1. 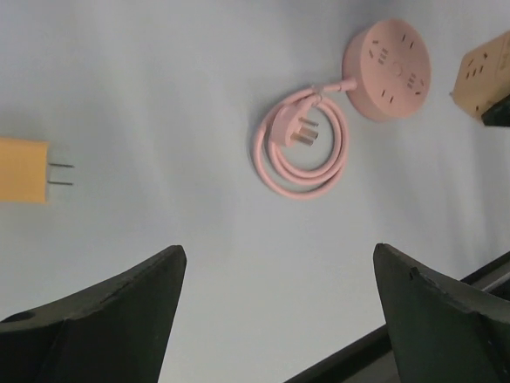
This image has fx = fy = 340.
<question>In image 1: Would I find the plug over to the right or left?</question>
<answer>Right.</answer>
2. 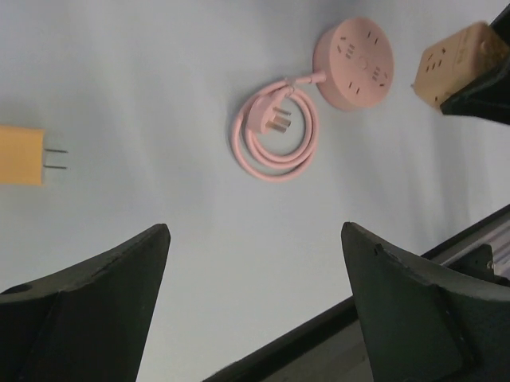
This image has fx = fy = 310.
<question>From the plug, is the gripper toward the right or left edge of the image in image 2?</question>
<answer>Left.</answer>
